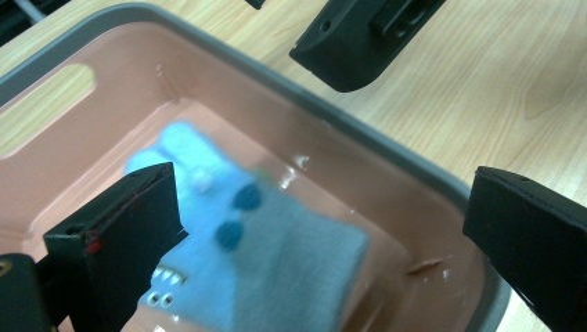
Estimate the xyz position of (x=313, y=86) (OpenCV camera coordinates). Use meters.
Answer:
(0.017, -0.070, 0.262)

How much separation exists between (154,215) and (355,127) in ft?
0.32

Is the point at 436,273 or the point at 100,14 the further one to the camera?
the point at 100,14

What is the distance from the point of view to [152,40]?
8.24 inches

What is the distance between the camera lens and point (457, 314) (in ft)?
0.39

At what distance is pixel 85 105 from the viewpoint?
0.21 metres

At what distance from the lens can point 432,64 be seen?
0.26 meters

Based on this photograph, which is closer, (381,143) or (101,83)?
(381,143)

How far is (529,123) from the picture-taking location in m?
0.23

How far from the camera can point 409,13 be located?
7.6cm

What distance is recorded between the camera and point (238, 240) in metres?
0.14

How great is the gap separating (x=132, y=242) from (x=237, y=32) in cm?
28.3

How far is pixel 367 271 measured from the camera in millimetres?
189

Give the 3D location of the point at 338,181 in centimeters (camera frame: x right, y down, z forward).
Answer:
(2.9, 1.0, 19.2)

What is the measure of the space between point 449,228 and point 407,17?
0.10 meters

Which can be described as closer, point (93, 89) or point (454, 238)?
point (454, 238)

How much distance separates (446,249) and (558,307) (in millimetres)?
82

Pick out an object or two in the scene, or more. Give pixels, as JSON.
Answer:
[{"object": "light blue knitted glove", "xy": [277, 270]}]
